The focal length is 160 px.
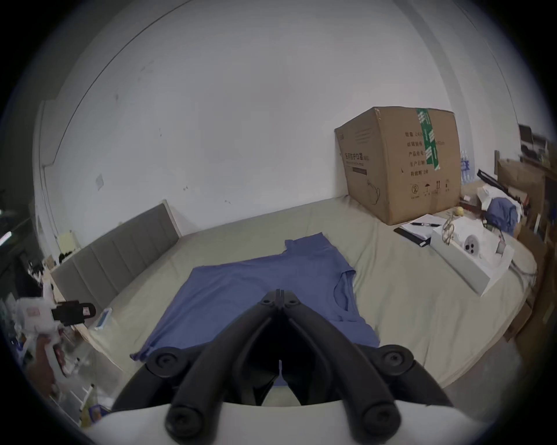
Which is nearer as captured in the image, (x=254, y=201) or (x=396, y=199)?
(x=396, y=199)

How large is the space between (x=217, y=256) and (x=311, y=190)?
80.1 cm

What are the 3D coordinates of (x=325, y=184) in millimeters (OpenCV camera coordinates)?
(351, -286, 1172)

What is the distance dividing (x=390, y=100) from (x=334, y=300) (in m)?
1.477

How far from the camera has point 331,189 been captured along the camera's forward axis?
1.184m

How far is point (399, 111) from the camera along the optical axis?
0.436 meters

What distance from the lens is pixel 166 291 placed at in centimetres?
58.4

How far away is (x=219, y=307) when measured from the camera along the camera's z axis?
17.67 inches

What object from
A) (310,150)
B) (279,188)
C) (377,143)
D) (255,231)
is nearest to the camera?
(377,143)

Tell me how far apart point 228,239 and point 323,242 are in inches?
22.72

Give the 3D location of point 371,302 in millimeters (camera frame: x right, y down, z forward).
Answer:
(227, 194, 333)

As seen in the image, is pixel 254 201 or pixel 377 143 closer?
pixel 377 143

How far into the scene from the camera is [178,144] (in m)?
1.096

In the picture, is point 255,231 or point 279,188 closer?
point 255,231

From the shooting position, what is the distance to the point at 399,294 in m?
0.316

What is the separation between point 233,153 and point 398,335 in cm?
129.9

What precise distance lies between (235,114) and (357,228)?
3.603ft

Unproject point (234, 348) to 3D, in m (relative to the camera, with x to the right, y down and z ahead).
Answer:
(-0.018, 0.051, 0.053)

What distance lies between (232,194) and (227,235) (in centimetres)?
36.8

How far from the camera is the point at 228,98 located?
95.9cm

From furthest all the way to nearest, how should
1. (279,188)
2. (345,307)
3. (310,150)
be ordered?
(279,188) > (310,150) > (345,307)

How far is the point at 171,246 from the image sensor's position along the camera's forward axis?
1.220 meters

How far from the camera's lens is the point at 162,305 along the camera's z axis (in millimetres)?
493
